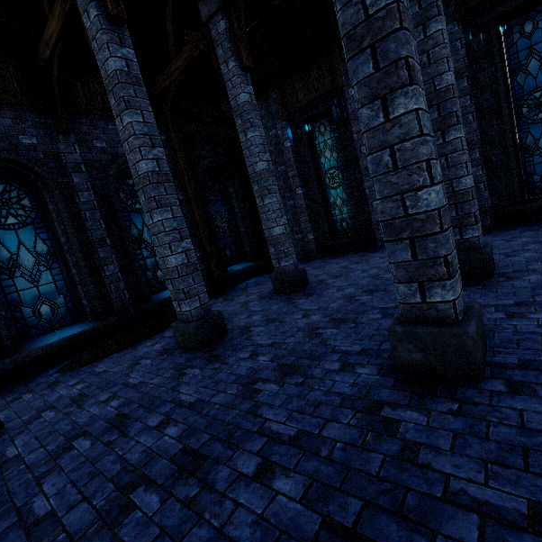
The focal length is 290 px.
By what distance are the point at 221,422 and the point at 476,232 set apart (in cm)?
485

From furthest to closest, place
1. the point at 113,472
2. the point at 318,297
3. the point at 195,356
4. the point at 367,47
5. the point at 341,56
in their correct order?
the point at 341,56 → the point at 318,297 → the point at 195,356 → the point at 113,472 → the point at 367,47

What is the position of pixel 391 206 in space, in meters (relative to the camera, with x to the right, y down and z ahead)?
(1.08, -0.58, 2.58)

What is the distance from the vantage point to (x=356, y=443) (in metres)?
2.22

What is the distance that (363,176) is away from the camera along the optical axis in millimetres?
10212

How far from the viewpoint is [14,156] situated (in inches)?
244

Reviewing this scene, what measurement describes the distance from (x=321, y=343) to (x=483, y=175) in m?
7.72

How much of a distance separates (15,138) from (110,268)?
3.48 m

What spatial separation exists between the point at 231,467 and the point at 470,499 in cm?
161

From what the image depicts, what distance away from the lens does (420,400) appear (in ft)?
8.16

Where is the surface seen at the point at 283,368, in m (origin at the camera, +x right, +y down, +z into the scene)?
(0.15, 1.24, 3.67)

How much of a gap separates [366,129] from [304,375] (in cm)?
265

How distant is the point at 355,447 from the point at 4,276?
783 cm

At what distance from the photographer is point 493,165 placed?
8.19 m

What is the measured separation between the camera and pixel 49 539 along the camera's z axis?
2112 millimetres

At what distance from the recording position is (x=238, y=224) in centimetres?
1167

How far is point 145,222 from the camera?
8907 mm

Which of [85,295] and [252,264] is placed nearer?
[85,295]

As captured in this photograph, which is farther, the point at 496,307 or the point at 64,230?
the point at 64,230

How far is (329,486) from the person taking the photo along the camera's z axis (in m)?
1.94

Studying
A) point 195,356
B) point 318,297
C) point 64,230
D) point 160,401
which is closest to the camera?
point 160,401

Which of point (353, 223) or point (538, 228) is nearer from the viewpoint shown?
point (538, 228)

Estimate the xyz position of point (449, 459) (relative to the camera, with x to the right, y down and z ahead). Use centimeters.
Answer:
(116, 123, 189)
